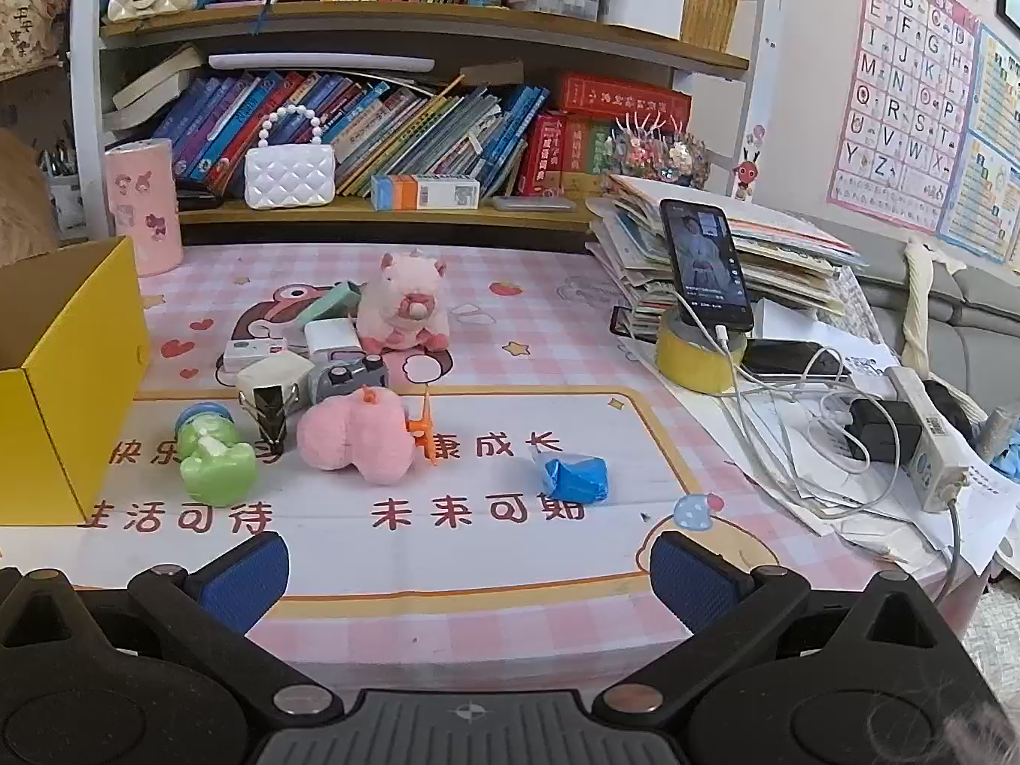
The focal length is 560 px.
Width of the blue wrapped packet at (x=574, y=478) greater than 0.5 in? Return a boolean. true
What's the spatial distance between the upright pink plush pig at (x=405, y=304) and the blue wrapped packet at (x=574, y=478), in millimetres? 191 mm
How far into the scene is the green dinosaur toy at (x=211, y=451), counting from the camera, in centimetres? 31.0 cm
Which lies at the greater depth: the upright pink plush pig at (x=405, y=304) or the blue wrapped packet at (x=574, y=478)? the upright pink plush pig
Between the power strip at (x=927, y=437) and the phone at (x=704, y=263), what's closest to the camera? the power strip
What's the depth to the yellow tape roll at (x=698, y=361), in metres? 0.476 m
